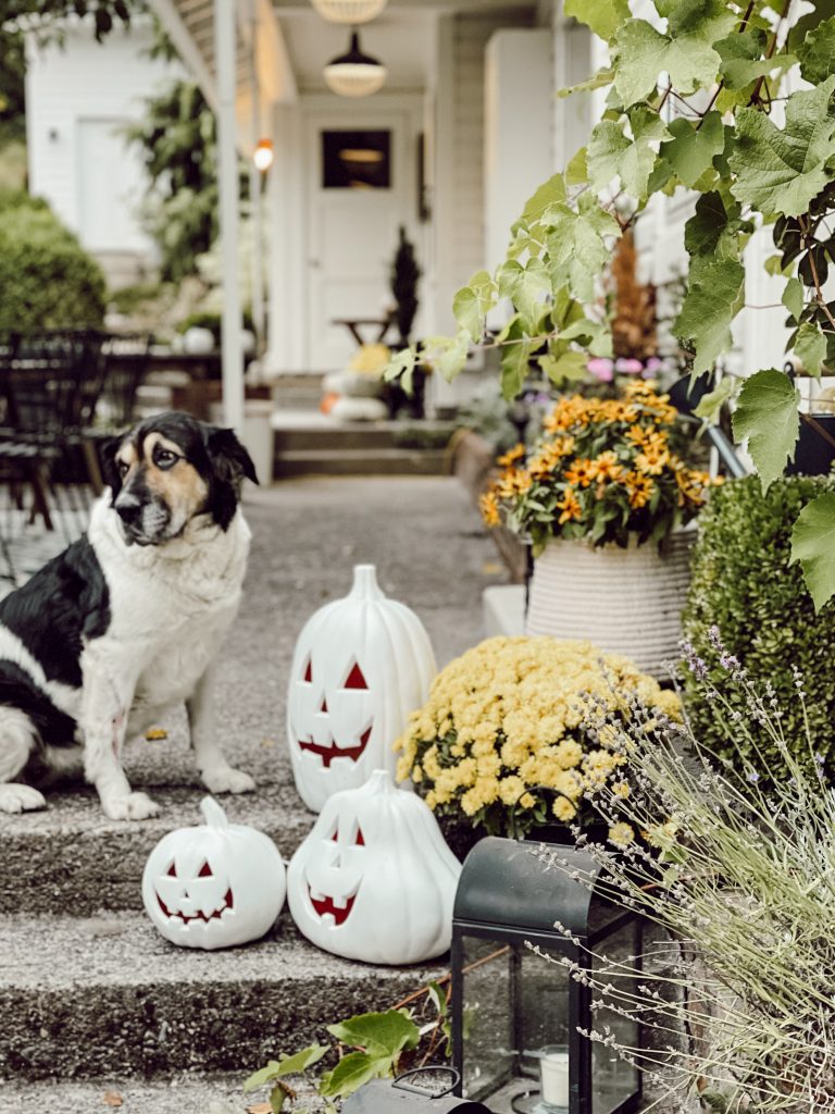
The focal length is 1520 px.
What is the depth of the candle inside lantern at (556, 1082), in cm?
281.4
